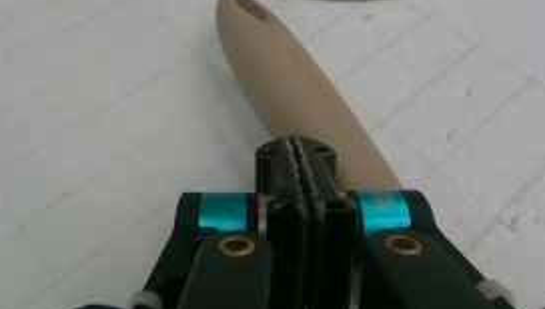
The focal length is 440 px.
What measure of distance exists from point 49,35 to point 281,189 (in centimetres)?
11.4

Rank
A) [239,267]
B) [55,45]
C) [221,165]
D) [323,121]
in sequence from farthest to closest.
[55,45] > [221,165] > [323,121] > [239,267]

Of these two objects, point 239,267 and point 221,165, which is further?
point 221,165

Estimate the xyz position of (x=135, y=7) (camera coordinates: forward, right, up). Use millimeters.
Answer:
(154, -49, 53)

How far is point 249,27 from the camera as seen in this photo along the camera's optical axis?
117 millimetres

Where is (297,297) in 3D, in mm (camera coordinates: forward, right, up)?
(74, 4, -24)

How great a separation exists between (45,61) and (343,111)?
0.101 m

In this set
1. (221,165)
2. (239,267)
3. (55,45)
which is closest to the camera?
(239,267)

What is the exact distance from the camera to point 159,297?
0.067 metres

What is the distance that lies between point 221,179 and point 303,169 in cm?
3.9

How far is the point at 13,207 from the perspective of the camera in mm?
111

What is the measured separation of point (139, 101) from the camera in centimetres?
13.1

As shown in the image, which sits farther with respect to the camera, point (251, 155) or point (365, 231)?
point (251, 155)

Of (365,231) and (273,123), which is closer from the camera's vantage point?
(365,231)

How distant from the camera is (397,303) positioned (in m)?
0.057

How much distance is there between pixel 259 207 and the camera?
0.080m

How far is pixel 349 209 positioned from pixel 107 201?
0.069 m

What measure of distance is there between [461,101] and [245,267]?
0.098 m

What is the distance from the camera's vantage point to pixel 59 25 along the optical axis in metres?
0.149

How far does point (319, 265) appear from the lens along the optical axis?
0.073 meters

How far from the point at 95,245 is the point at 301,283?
0.058 meters

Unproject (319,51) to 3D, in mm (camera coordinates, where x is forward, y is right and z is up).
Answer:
(143, 15, 33)

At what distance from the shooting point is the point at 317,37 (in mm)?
147
